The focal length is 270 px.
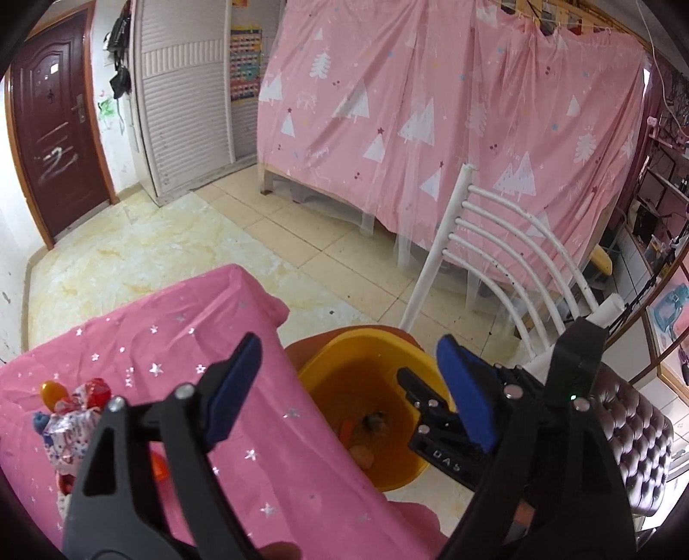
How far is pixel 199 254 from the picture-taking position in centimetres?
138.1

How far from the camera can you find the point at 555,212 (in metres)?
0.866

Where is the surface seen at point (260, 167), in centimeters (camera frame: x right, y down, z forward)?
(-63.6, -75.5, 174.4)

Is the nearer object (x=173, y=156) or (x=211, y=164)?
(x=173, y=156)

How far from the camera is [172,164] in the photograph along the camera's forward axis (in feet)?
5.262

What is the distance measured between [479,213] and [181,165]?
213.3 cm

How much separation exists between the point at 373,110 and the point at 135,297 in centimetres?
159.8

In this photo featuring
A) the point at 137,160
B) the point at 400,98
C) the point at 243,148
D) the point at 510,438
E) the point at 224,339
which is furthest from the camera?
the point at 243,148

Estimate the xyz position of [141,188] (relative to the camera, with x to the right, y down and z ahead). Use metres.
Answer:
(-1.967, -0.792, 1.863)

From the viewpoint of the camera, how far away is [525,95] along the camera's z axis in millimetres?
751

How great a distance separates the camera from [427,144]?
1.069m

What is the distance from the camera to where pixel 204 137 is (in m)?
1.710

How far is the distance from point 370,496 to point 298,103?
166.1 centimetres

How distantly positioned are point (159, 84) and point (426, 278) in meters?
2.037

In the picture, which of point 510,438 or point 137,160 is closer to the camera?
point 510,438

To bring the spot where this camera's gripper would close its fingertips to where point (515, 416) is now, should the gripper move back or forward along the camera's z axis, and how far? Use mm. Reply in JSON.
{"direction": "back", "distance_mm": 74}

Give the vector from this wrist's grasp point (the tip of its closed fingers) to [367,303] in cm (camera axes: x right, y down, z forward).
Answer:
(9.3, 11.8, 113.9)

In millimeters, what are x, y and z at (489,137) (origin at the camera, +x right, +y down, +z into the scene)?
(642, -610, 967)

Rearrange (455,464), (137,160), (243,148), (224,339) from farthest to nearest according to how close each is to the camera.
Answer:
(243,148), (137,160), (224,339), (455,464)

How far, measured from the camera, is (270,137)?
1.532m

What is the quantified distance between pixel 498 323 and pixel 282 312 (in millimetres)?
1245

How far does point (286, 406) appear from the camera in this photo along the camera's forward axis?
8.12 inches

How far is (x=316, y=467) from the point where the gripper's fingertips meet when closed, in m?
0.131

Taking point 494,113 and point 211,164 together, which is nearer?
point 494,113

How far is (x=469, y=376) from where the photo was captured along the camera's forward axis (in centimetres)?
7.9

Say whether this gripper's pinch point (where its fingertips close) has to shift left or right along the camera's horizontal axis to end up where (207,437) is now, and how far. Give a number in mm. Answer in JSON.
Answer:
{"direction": "left", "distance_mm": 40}

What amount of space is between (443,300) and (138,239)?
1.998 metres
